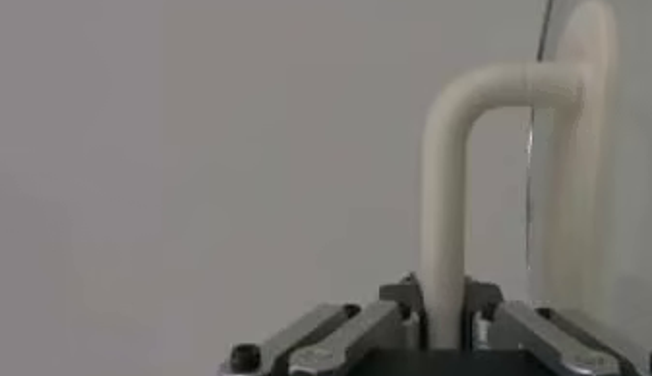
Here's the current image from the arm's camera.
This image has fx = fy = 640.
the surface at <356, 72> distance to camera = 20.6 inches
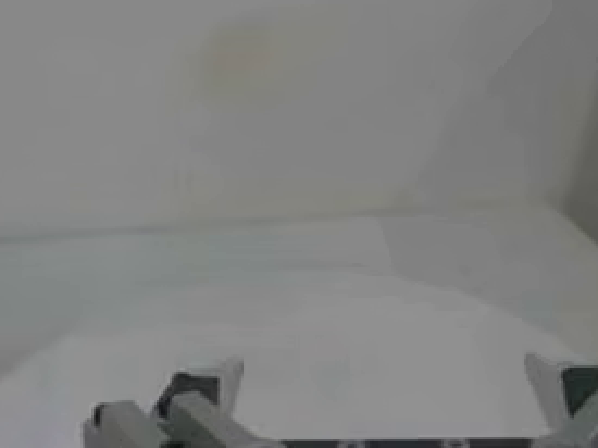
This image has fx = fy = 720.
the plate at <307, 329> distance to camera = 17.3 inches
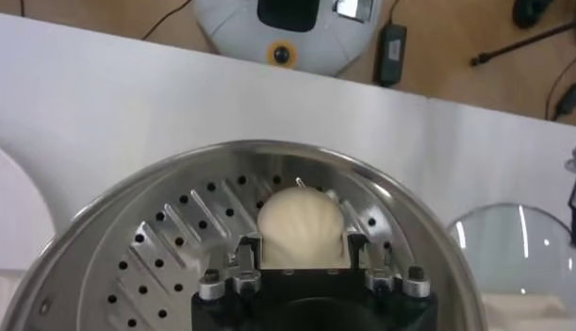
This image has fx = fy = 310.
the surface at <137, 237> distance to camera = 9.5 inches
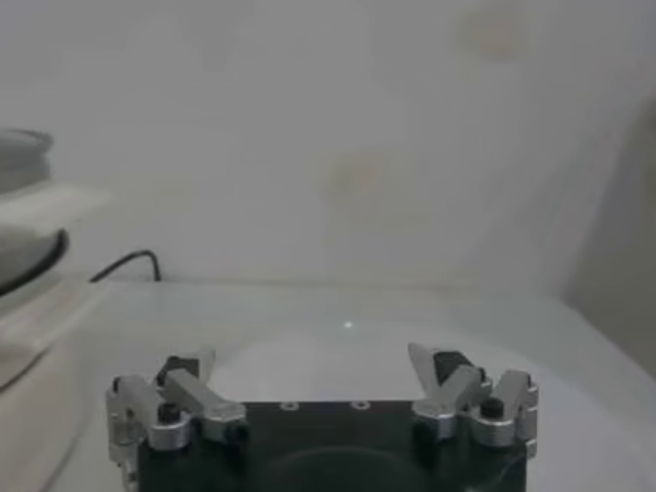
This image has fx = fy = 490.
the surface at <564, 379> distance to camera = 17.0 inches
